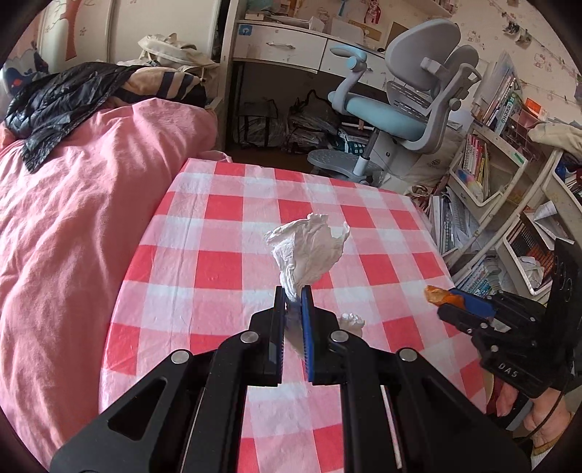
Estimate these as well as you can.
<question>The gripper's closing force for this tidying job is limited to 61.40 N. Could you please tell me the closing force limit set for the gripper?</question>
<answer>The gripper's closing force limit is 61.40 N.</answer>
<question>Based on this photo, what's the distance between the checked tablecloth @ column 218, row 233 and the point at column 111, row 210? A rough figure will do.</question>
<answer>They're about 16 cm apart.</answer>
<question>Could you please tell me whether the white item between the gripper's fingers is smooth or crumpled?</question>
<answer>The white item between the gripper's fingers is crumpled.</answer>
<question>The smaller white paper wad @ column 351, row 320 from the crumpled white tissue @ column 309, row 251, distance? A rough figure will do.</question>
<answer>Approximately 5 cm.</answer>
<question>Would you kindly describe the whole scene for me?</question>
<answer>A black gripper reaches over a red and white checked cloth in what looks like a lived-in bedroom. Pink bedding lies on the left, with a white desk and a grey and blue office chair at the back. Shelves filled with books and other items stand along the right side.</answer>
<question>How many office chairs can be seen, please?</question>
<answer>One office chair</answer>
